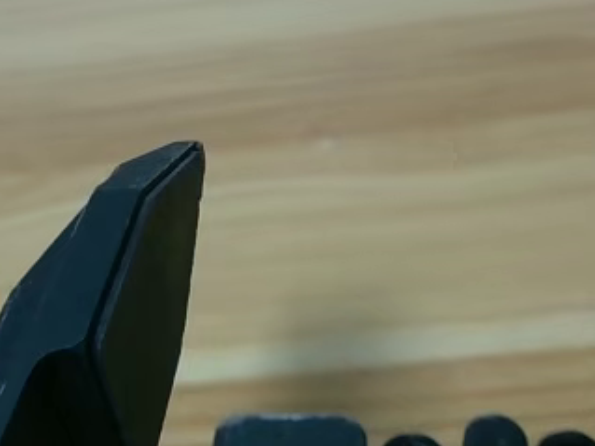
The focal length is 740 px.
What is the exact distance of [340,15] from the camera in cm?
26.3

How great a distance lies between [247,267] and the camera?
0.183 meters

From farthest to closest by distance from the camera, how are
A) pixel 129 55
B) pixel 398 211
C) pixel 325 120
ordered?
pixel 129 55
pixel 325 120
pixel 398 211

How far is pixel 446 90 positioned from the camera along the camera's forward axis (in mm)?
221

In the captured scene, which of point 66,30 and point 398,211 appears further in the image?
point 66,30

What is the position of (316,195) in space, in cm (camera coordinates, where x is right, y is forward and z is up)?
(0.5, 19.5, 0.8)

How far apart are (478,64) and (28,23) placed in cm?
17.9

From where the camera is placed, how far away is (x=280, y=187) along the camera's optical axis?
200 millimetres

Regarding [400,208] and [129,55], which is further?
[129,55]

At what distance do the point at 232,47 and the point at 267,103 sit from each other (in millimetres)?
39

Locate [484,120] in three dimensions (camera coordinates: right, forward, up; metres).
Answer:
(0.054, 0.208, 0.030)

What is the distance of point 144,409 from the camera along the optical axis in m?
0.095

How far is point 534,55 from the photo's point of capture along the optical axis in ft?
0.748

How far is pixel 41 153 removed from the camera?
0.225m

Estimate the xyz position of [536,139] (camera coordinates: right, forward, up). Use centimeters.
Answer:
(6.6, 19.9, 2.3)

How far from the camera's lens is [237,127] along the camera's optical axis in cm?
22.1

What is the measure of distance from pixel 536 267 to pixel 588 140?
0.047 m

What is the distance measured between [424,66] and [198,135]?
0.246 ft

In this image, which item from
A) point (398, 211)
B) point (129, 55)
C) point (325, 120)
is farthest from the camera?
point (129, 55)

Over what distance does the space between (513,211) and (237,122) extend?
87 millimetres

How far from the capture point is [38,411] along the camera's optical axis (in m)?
0.079
